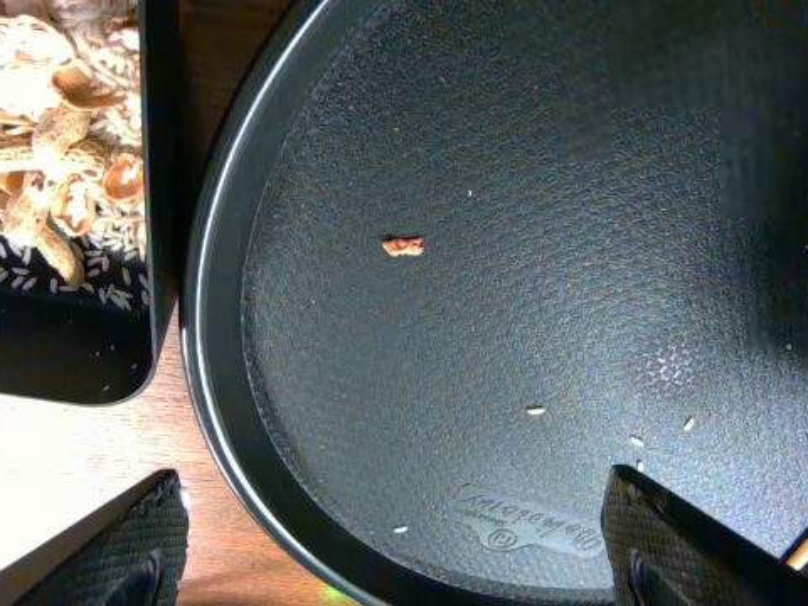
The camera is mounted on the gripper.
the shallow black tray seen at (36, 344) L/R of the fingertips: Left
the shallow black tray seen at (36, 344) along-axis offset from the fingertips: 8.6 cm
